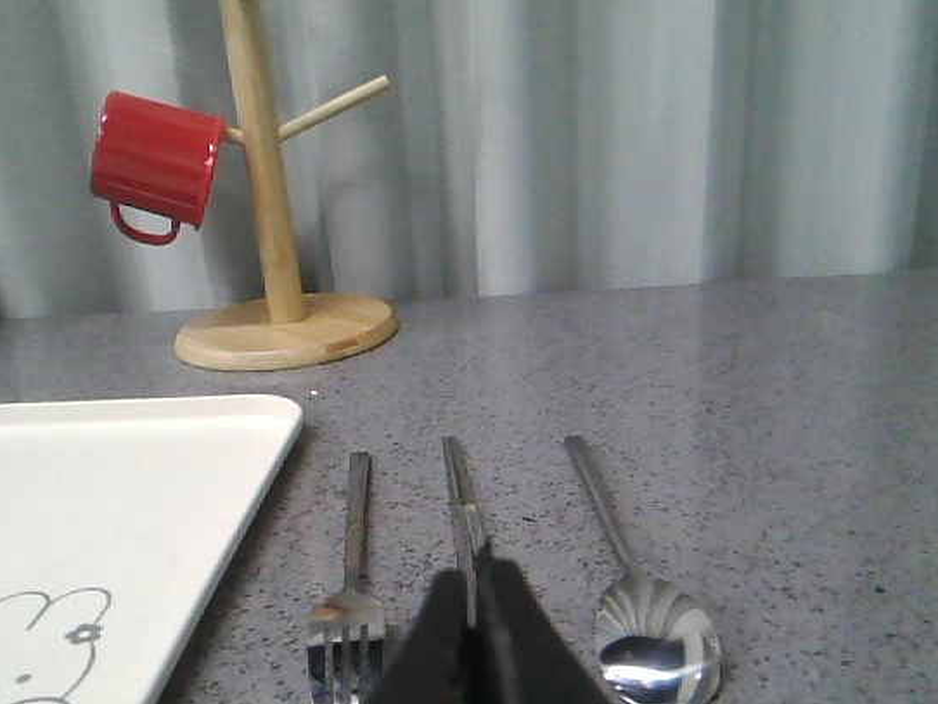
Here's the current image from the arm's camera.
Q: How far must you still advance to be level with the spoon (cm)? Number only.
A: 11.2
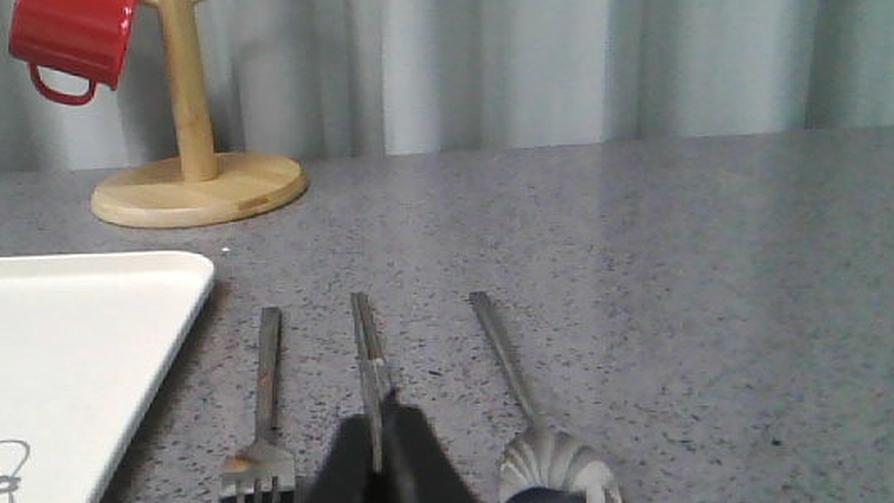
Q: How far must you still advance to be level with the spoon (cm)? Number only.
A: 11.1
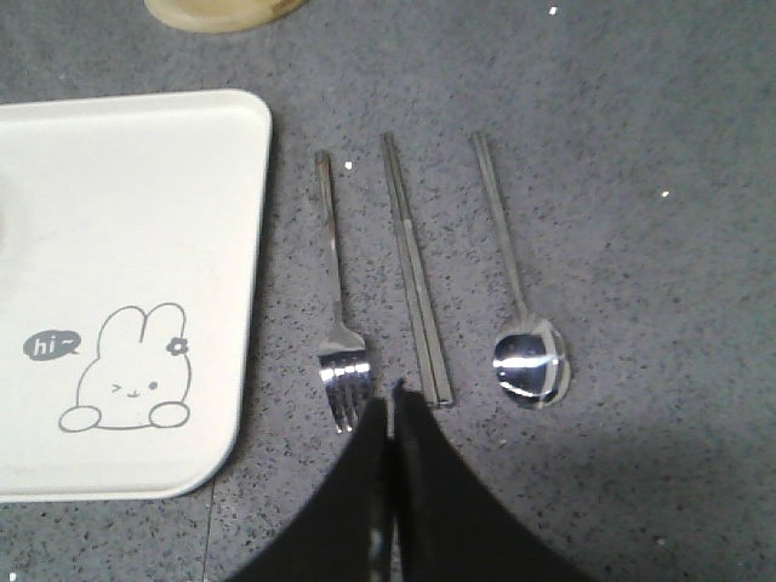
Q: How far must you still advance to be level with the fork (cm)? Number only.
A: 16.0
